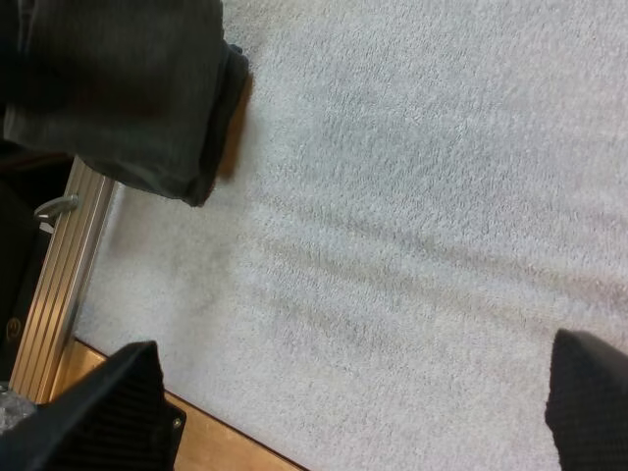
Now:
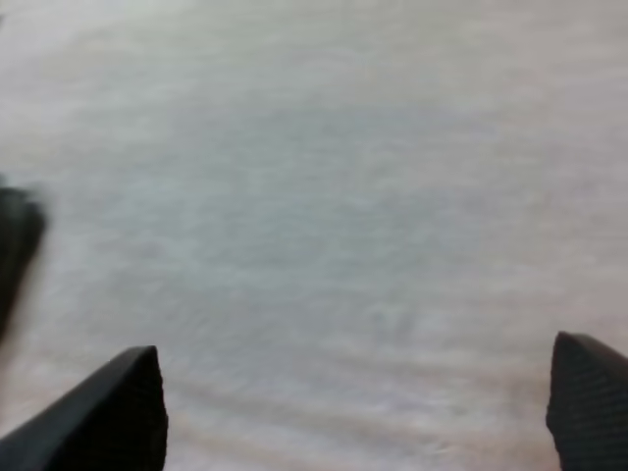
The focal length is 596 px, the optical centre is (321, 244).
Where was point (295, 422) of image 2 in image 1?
[521, 283]
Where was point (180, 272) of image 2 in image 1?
[390, 122]
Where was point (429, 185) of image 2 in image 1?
out of view
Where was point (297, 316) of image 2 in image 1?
[529, 170]
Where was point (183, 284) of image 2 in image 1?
[394, 135]
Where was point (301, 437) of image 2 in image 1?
[528, 298]
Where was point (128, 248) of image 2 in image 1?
[333, 98]
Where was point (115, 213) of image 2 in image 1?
[320, 61]
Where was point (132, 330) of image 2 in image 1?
[339, 181]
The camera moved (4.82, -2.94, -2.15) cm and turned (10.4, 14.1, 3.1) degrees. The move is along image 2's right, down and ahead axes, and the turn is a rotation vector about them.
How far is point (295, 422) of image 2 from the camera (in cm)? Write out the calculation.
Match in image 1: (521, 283)
Lens distortion: small
Without the rotation = (521, 283) rotated by (-10.4, -14.1, -3.1) degrees = (375, 383)
Parallax in x = 375 - 295 = 80 px
Pixels from centre = 375 - 321 = 54 px
Depth = (focal length * move right - pixels from centre * move ahead) / parallax = (596 * 4.82 - 54 * (-2.15)) / 80 = (2872.72 - (-116.1)) / 80 = 2988.82 / 80 = 37.4 cm
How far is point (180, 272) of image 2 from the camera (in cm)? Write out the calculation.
Match in image 1: (390, 122)
Lens distortion: small
Without the rotation = (390, 122) rotated by (-10.4, -14.1, -3.1) degrees = (239, 233)
Parallax in x = 239 - 180 = 59 px
Pixels from centre = 239 - 321 = -82 px
Depth = (focal length * move right - pixels from centre * move ahead) / parallax = (596 * 4.82 - (-82) * (-2.15)) / 59 = (2872.72 - 176.3) / 59 = 2696.42 / 59 = 45.7 cm
